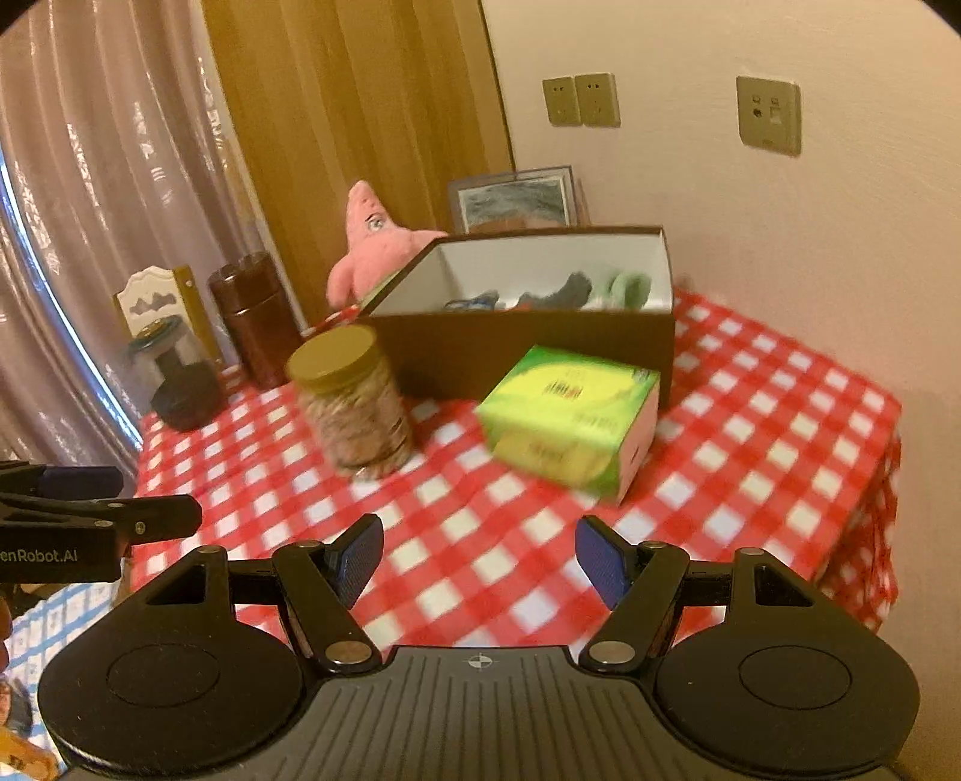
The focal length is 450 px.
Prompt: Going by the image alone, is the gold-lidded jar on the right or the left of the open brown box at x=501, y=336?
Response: left

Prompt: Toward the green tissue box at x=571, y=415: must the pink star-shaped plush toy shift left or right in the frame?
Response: right

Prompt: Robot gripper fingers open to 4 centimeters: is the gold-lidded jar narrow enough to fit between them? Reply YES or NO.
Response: NO

